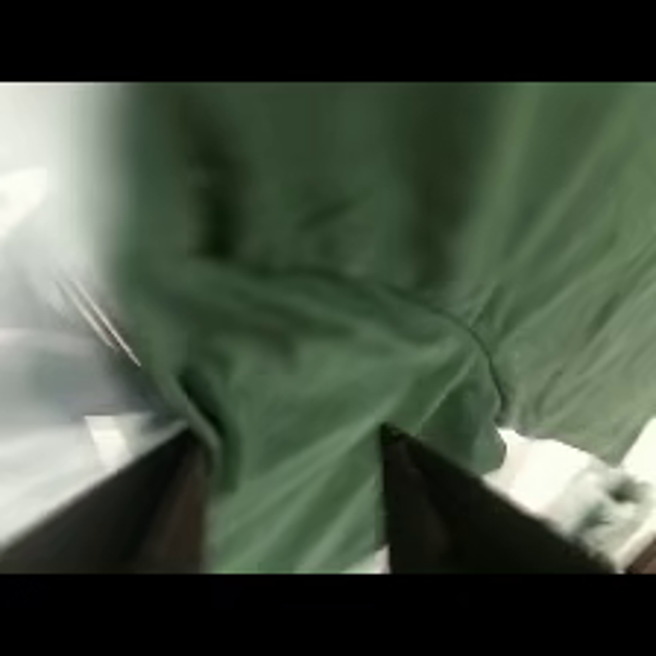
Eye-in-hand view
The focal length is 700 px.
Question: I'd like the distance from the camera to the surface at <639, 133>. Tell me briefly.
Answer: 218 millimeters from the camera.

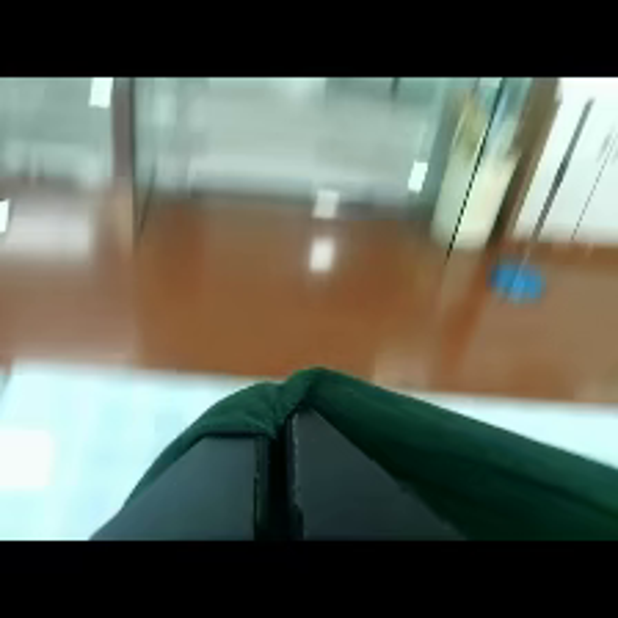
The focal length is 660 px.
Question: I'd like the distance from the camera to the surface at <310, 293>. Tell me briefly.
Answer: 1200 millimeters from the camera.

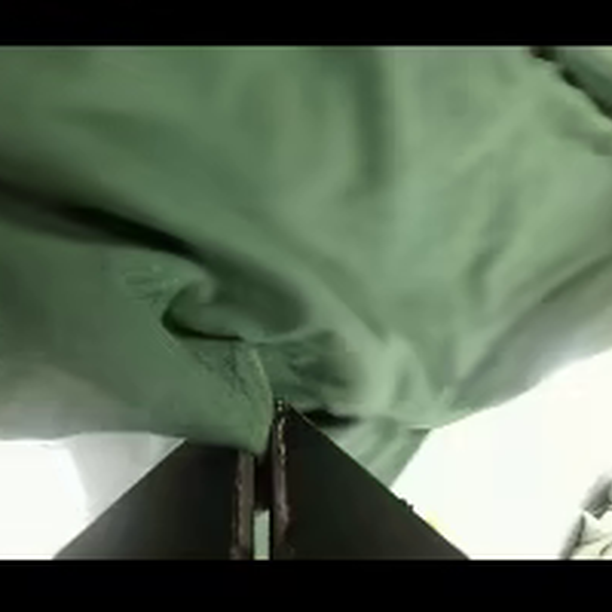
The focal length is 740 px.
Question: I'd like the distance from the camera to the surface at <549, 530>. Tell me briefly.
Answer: 649 millimeters from the camera.

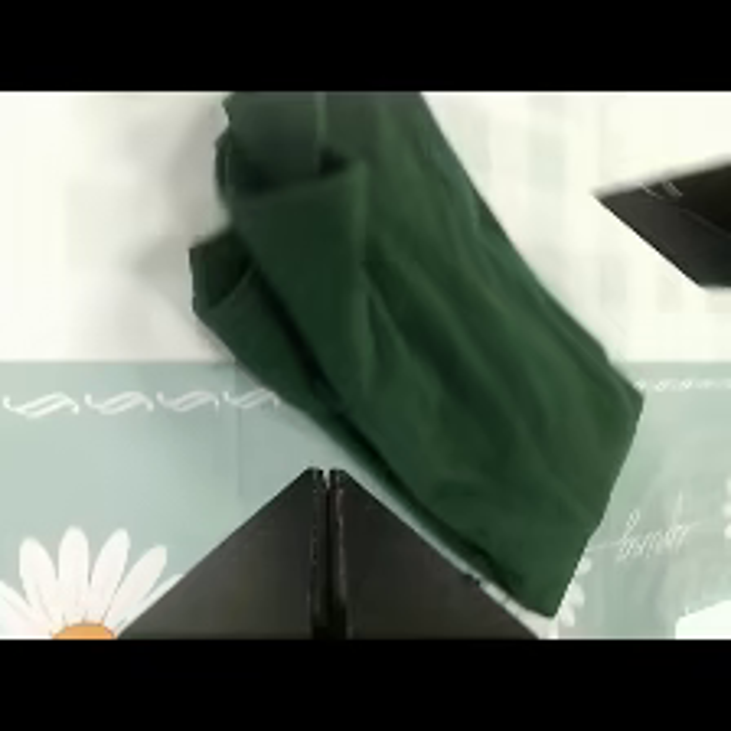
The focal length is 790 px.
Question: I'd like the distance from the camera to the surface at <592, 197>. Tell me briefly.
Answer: 567 millimeters from the camera.

